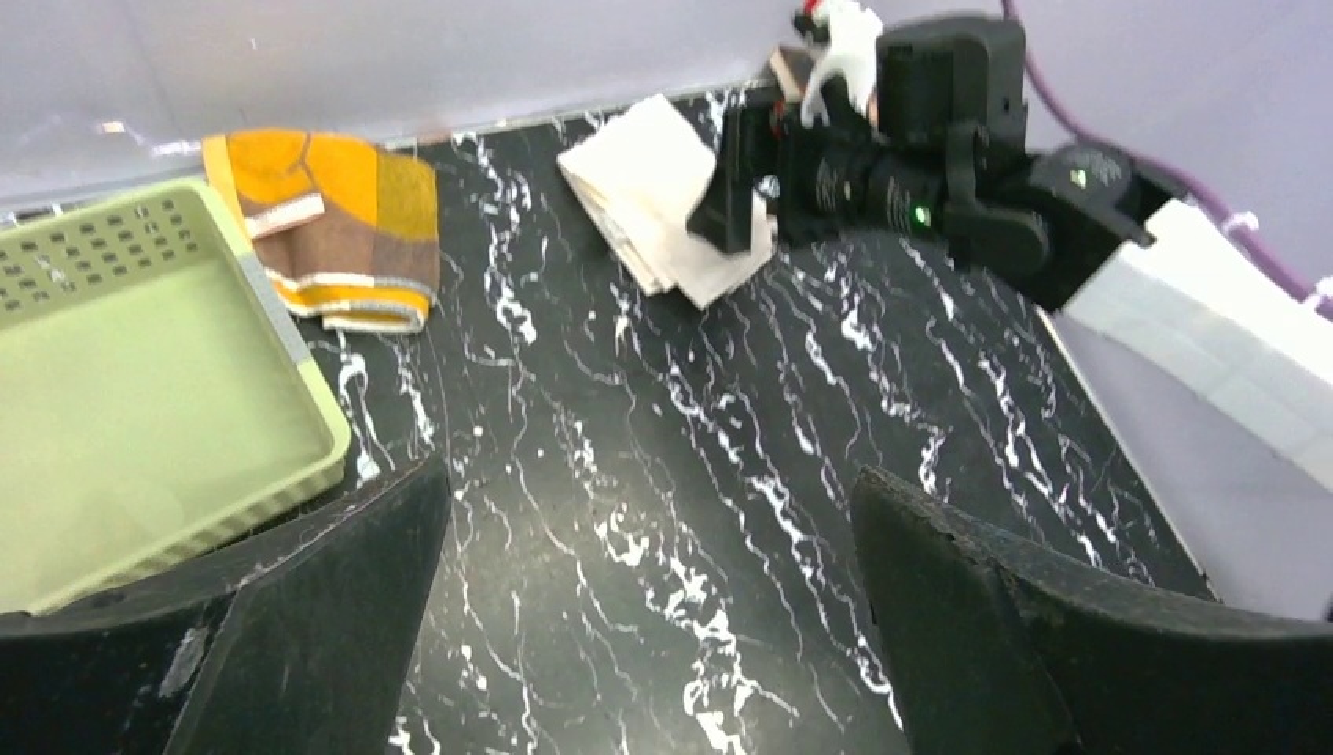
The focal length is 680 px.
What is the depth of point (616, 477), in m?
0.524
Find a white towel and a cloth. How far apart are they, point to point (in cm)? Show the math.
White towel: at (635, 169), depth ~ 58.9 cm
Cloth: at (349, 258), depth ~ 48.3 cm
Difference across the image ~ 22.3 cm
Depth difference = 58.9 - 48.3 = 10.6 cm
Total distance = sqrt(difference across the image**2 + depth difference**2) = sqrt(22.3**2 + 10.6**2) = 24.7 cm
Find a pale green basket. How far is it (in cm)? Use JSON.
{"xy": [178, 433], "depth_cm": 44.1}
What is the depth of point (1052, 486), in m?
0.653
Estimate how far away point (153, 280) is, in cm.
46.6
